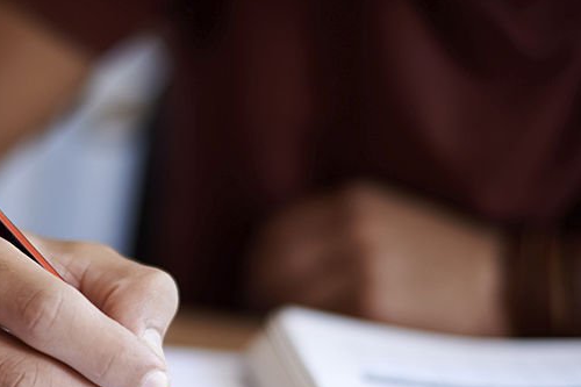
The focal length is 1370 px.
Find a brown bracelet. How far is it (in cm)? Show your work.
Pixel: (547, 284)
Endpoints: (536, 231), (557, 335)
Size in pixels = √((557 − 536)² + (335 − 231)²) = 106 px
Physical size ≈ 5.0 cm
Distance = focal length × physical size / size in pixels = 1370 × 5.0 / 106 = 64.6 cm
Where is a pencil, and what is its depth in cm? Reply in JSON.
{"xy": [27, 248], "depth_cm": 44.9}
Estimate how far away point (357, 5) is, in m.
0.748
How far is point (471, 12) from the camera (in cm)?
70.2
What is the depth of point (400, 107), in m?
0.737
